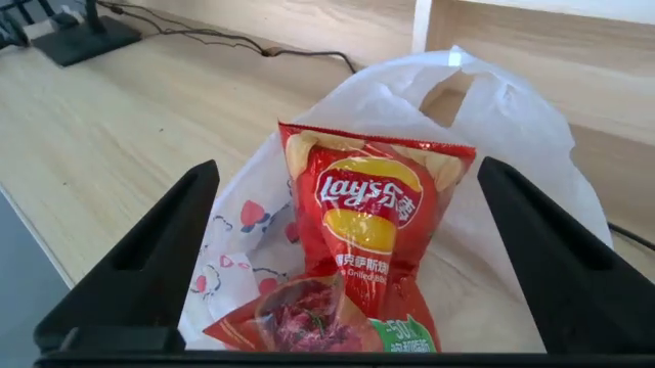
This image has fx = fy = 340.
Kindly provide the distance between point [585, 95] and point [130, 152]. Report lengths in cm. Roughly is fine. 57
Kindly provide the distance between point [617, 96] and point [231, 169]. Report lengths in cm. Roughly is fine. 45
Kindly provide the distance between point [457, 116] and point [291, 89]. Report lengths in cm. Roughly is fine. 31
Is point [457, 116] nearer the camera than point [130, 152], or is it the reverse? point [457, 116]
